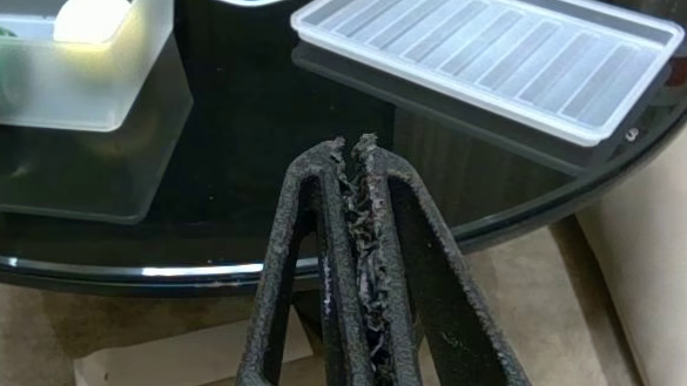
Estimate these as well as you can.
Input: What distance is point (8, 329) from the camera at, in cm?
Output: 89.5 cm
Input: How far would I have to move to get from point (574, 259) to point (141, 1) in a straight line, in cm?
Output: 70.0 cm
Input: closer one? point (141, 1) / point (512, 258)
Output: point (141, 1)
